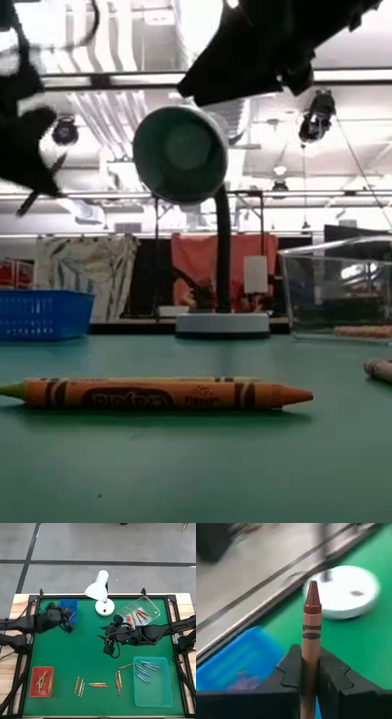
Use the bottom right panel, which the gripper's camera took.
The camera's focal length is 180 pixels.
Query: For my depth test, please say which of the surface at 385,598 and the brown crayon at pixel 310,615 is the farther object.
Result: the surface at 385,598
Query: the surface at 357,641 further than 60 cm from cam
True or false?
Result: false
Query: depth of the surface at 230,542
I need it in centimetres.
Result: 235.9 cm
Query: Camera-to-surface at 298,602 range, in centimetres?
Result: 37.1 cm
